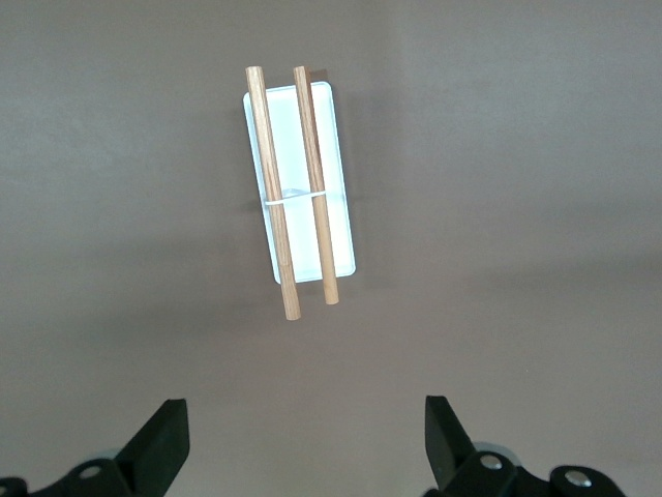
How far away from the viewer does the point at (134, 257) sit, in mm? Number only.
518
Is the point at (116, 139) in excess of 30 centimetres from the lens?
yes
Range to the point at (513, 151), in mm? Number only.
502
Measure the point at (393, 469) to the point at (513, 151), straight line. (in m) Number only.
0.483
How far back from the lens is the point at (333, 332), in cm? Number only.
54.8
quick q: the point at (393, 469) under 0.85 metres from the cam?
yes
